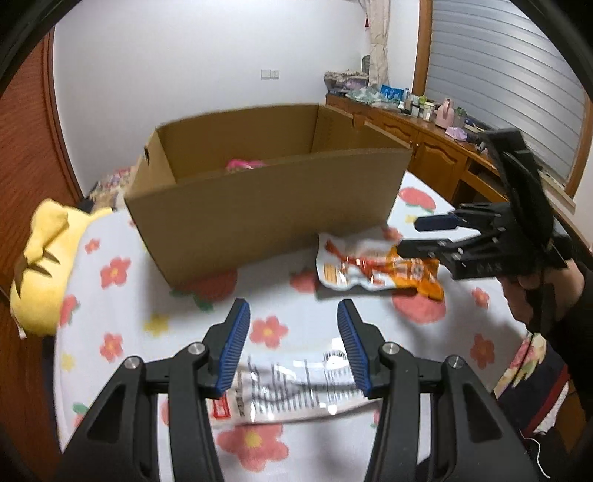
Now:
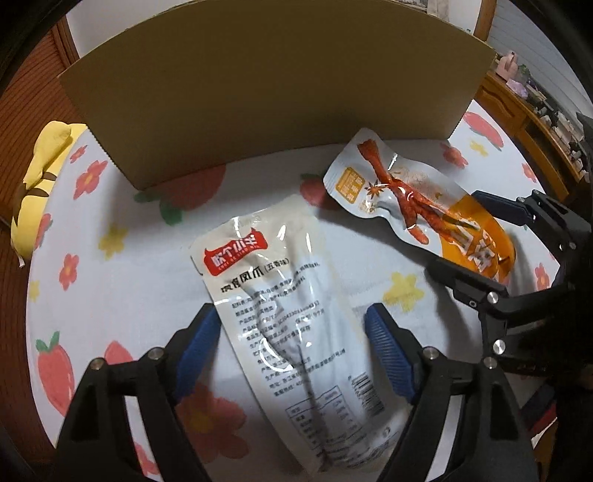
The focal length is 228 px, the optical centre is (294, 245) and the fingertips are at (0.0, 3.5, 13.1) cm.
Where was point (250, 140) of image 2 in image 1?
[254, 252]
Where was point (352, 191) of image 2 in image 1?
[333, 277]
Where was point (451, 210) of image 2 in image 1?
[388, 257]
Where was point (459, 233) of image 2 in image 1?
[398, 268]
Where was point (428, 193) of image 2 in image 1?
[372, 255]
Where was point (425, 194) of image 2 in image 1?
[371, 257]
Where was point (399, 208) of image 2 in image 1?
[362, 273]
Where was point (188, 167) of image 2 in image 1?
[211, 271]
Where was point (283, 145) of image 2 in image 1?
[276, 253]
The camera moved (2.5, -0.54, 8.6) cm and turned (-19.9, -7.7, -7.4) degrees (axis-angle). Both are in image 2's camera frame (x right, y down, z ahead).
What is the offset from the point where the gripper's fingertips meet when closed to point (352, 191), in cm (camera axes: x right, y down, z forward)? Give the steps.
In image 1: (333, 277)
Lens distortion: too large to triangulate
Depth by eye ≈ 13.6 cm
Right of the camera ≈ 3.6 cm
Down from the camera ≈ -3.4 cm
Offset = (right, down, depth) − fingertips = (3.6, -3.4, 13.6) − (0.0, 3.5, 13.1) = (3.6, -6.9, 0.5) cm
Would closing now pinch that exact spot? no
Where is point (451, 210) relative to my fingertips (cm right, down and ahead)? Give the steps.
In image 1: (388, 257)
Lens distortion: too large to triangulate
Depth by eye ≈ 12.8 cm
Right of the camera ≈ 10.9 cm
Down from the camera ≈ -2.4 cm
Offset = (right, down, depth) − fingertips = (10.9, -2.4, 12.8) − (0.0, 3.5, 13.1) = (10.9, -5.9, -0.3) cm
Would closing now pinch that exact spot? no
